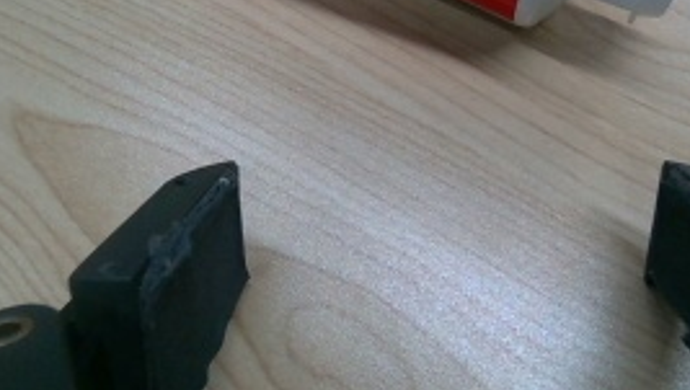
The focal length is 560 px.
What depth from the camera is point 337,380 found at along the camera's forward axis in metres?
0.099

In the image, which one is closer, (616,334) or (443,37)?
(616,334)

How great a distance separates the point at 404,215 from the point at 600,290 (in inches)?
1.55

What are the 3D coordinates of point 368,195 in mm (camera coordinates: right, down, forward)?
(5, 0, 114)

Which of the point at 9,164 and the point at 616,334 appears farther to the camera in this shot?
the point at 9,164

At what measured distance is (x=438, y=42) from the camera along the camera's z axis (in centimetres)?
12.9

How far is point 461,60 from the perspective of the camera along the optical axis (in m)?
0.126

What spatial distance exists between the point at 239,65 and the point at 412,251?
0.060 m

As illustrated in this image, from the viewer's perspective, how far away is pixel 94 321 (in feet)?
0.209

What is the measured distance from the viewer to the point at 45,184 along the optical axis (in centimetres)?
12.2

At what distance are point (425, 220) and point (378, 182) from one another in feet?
0.042

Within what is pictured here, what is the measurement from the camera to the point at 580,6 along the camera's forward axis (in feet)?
0.426

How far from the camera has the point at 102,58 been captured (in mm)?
136

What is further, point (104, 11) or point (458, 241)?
point (104, 11)

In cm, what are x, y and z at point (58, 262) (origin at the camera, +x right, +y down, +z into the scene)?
(-5.5, 1.3, 11.4)

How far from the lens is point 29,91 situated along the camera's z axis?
13.3 centimetres

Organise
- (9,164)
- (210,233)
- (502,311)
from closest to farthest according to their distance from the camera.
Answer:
(210,233) < (502,311) < (9,164)

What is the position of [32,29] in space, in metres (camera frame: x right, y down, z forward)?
(-0.076, -0.040, 0.141)

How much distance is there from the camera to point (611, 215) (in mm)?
107

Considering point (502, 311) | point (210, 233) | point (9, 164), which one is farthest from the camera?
point (9, 164)

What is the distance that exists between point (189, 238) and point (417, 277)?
0.047 metres

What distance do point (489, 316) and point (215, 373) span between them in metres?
0.049
